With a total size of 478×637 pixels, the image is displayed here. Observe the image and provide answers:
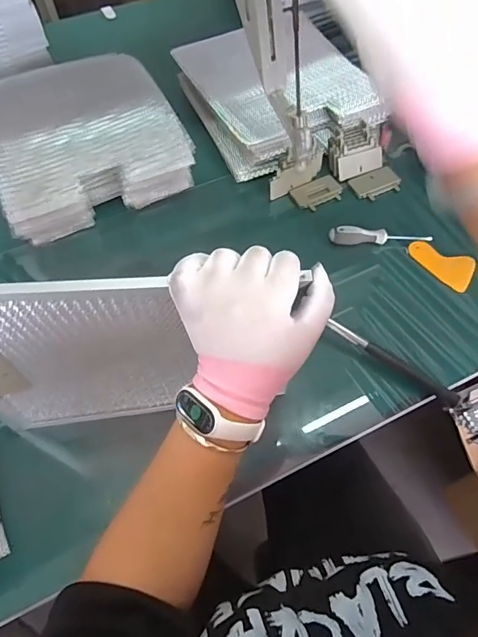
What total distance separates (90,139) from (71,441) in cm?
47.1

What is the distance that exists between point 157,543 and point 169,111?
0.60 m

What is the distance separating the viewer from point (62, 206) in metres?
0.62

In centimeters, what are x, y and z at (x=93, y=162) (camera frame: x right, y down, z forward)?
(-21.6, -23.3, 64.7)

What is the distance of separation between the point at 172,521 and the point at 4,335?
29.3cm

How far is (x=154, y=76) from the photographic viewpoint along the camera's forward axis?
3.752 feet

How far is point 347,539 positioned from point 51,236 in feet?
2.23

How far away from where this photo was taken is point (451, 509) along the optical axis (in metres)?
1.02

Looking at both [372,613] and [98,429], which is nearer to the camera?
[372,613]

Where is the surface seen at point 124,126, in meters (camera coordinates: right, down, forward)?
(-0.175, -0.295, 0.668)

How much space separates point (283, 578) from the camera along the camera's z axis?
1.108 feet

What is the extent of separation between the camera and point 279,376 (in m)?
0.33

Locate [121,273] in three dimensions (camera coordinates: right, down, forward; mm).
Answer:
(-215, -82, 798)

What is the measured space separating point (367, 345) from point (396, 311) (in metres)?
0.48

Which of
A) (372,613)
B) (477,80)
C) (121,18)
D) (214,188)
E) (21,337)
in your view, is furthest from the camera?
(121,18)

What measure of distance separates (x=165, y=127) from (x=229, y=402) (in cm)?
49.8

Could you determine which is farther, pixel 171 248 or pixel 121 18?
pixel 121 18

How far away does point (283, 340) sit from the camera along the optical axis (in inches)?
12.66

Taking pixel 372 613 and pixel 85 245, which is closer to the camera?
pixel 372 613

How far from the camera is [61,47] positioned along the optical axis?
43.76 inches

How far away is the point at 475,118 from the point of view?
232 mm

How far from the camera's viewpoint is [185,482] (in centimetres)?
34.8

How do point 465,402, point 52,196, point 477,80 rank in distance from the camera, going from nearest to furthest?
point 477,80, point 52,196, point 465,402
